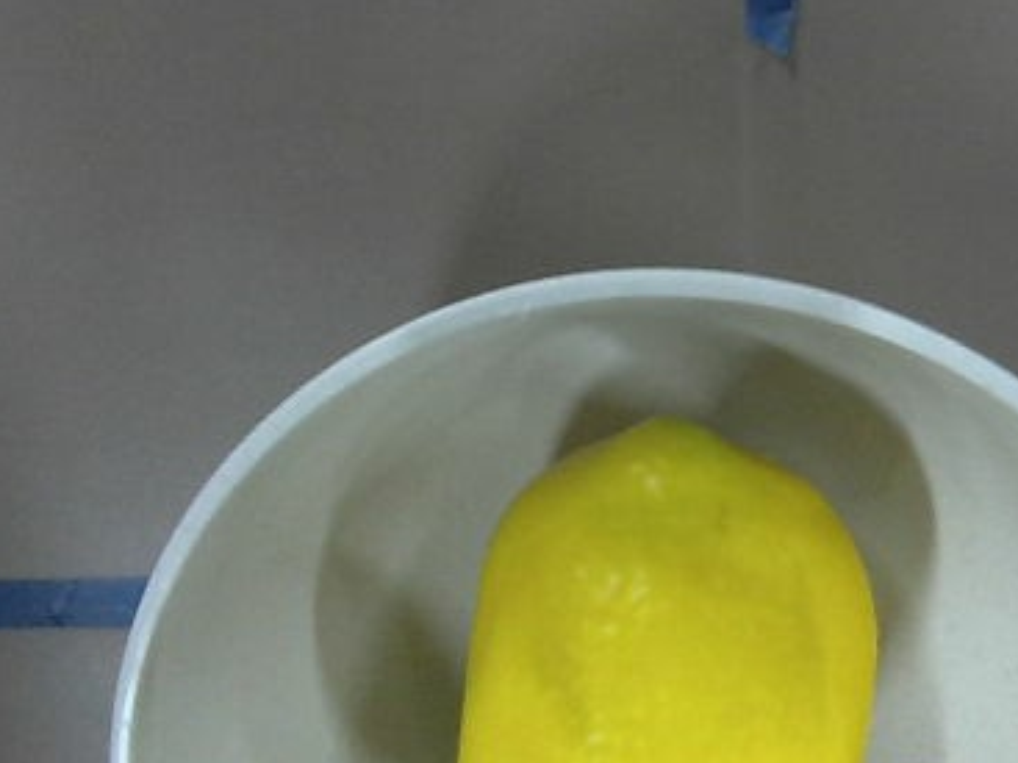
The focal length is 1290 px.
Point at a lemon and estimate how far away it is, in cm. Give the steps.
Pixel: (672, 653)
Edges: (466, 671), (867, 728)
Apparent size = √((867 − 466)² + (728 − 671)²) = 405 px
Real size ≈ 6.2 cm
Depth = focal length × real size ÷ apparent size = 1290 × 6.2 ÷ 405 = 19.7 cm
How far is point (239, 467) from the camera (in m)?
0.166
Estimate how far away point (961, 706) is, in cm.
22.7
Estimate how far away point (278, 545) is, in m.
0.194
